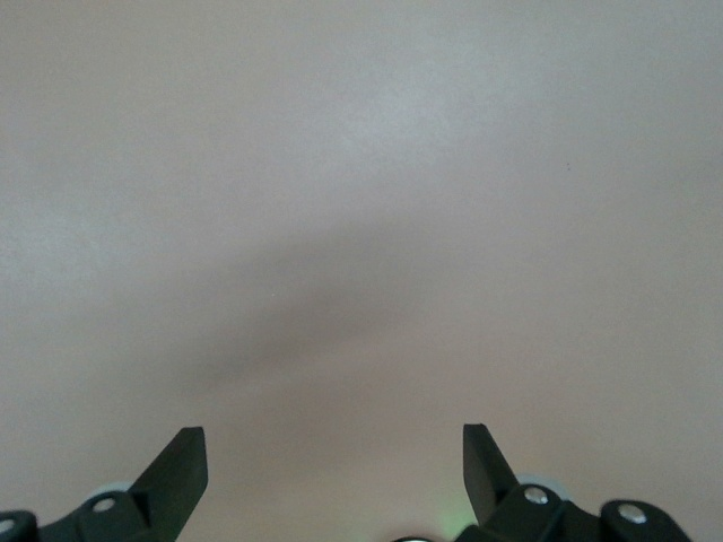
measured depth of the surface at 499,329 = 615 millimeters.
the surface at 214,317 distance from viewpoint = 605 millimeters.
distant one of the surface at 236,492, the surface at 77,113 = The surface at 236,492.
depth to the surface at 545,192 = 577 millimeters.
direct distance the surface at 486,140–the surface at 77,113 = 522 millimeters.
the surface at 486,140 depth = 562 millimeters.
